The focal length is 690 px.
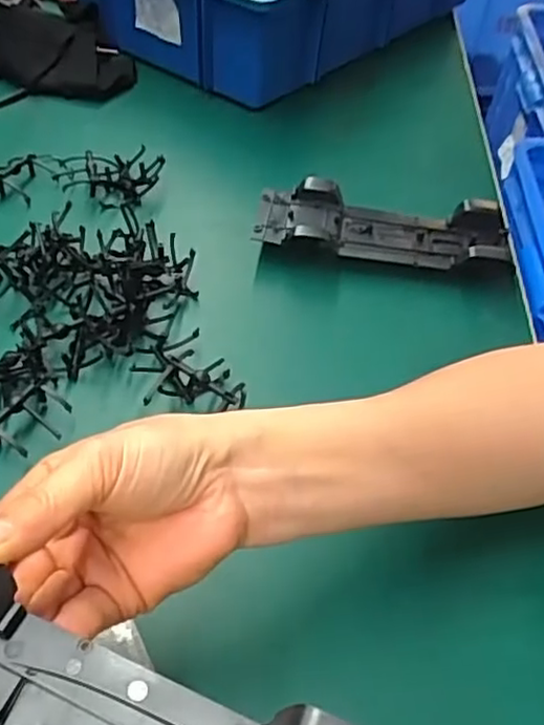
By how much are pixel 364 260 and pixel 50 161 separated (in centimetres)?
30.1

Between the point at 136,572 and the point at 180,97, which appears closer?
the point at 136,572

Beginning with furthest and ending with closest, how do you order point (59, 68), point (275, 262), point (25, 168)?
point (59, 68)
point (25, 168)
point (275, 262)

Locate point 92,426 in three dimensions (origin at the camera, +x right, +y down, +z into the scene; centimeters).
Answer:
(-11.6, 4.2, 43.4)

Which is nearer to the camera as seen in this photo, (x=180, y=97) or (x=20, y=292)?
(x=20, y=292)

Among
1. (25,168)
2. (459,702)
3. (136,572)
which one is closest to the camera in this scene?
(136,572)

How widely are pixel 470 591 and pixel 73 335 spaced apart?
0.293 m

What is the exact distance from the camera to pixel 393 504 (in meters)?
0.316

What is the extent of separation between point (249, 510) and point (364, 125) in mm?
560

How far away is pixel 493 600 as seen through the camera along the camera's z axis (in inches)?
14.55

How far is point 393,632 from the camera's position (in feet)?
1.208

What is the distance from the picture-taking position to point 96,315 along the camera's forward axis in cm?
47.9

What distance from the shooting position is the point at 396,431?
318 millimetres

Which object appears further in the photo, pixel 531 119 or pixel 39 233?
pixel 531 119

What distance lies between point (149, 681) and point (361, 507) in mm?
137

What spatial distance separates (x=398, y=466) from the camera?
313 millimetres

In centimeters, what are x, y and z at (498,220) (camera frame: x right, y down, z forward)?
(17.3, -10.8, 56.5)

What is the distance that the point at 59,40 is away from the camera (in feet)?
2.301

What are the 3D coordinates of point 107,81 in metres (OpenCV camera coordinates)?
(-0.173, -0.290, 0.726)

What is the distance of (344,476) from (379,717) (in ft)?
0.492

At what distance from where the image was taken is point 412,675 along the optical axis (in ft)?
1.196

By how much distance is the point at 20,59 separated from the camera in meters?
0.710

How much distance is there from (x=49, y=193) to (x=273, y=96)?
285 mm
